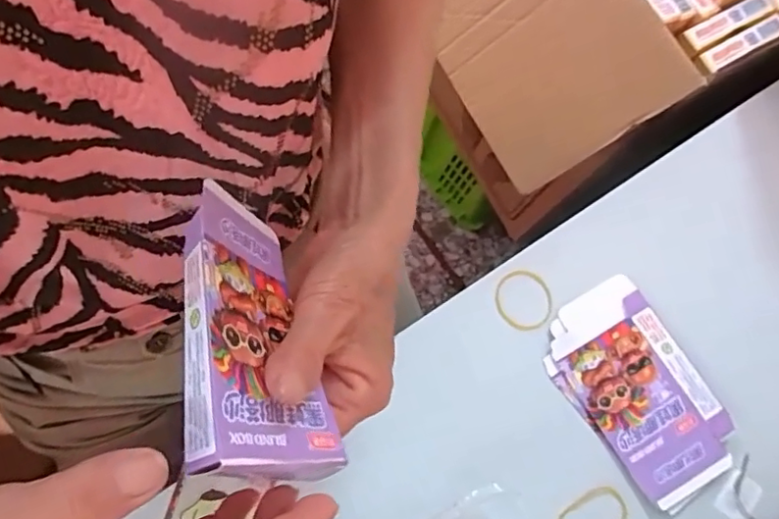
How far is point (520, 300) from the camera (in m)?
0.433
